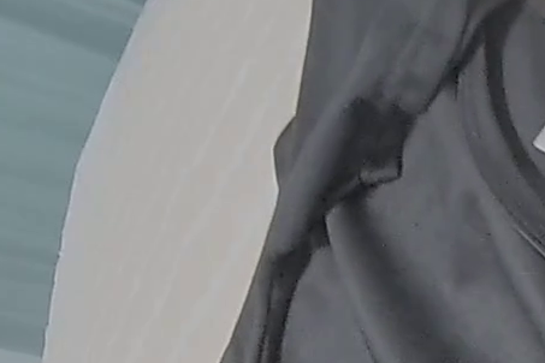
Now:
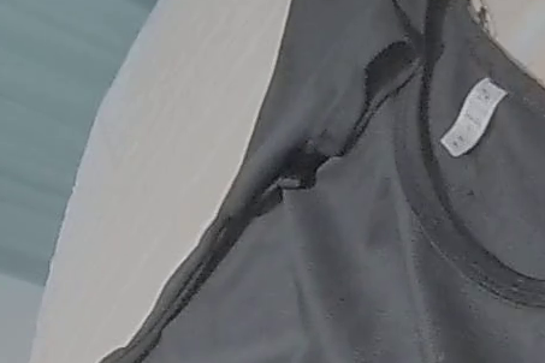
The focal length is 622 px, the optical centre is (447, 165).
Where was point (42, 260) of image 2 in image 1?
[37, 329]
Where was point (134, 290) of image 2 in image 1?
[141, 361]
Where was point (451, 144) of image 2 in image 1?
out of view
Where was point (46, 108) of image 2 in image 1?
[22, 173]
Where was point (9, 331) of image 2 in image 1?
out of view
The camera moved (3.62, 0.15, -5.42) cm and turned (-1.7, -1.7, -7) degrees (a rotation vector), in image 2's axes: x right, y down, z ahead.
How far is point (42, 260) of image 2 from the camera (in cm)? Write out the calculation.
Same point in image 1: (37, 329)
Lens distortion: too large to triangulate
Estimated depth ≈ 228.6 cm
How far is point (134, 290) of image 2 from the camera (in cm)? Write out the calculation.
Same point in image 1: (141, 361)
Lens distortion: too large to triangulate
Estimated depth ≈ 54.7 cm
